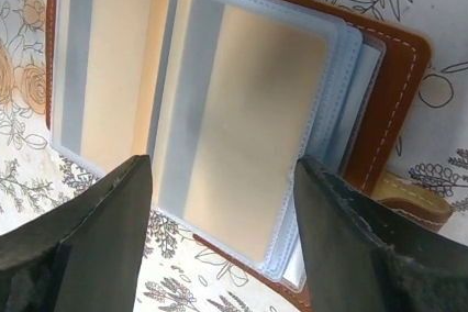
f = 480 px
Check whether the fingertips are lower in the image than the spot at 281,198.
No.
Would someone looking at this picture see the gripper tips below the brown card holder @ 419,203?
No.
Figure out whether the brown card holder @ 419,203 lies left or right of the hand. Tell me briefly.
Hmm, right.
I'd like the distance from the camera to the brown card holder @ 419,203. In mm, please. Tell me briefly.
139 millimetres from the camera.
